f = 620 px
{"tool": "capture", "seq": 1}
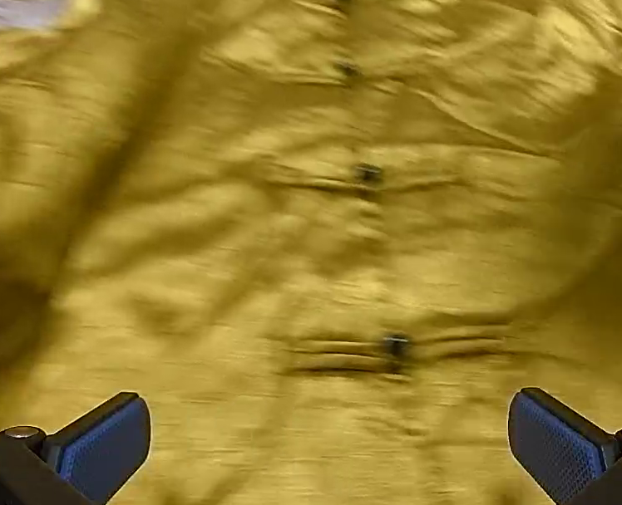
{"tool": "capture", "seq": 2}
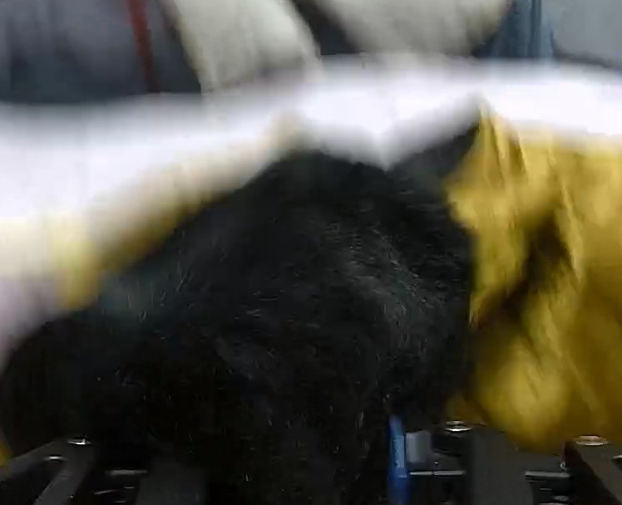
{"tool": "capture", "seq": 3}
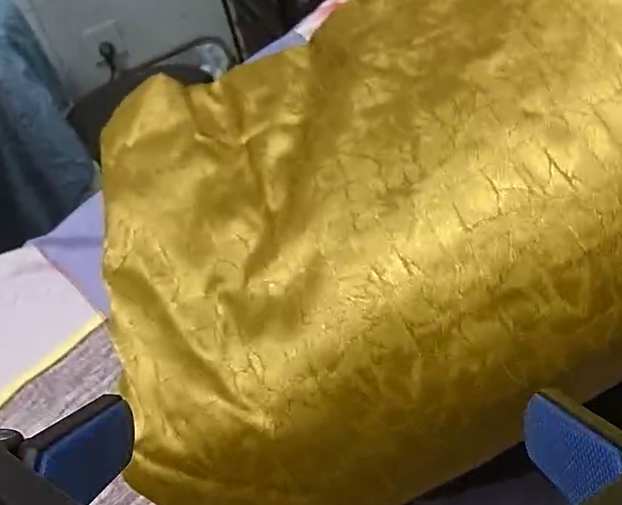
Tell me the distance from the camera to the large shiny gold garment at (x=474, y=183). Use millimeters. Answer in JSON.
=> {"value_mm": 222}
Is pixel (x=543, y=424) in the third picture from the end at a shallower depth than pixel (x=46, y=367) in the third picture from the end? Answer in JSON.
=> {"value": true}
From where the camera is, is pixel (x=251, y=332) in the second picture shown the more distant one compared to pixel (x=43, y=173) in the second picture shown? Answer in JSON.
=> {"value": false}
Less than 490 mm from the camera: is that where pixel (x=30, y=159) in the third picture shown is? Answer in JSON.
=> {"value": false}
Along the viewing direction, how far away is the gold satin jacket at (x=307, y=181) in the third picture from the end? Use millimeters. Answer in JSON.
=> {"value_mm": 273}
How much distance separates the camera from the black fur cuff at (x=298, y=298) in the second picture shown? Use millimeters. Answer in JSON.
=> {"value_mm": 118}
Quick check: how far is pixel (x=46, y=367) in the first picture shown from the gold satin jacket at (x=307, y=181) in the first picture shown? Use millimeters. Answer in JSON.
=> {"value_mm": 135}
